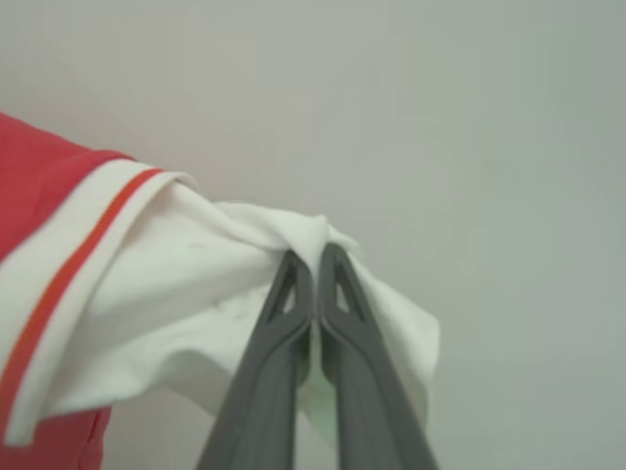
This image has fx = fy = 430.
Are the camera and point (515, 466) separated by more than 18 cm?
Yes

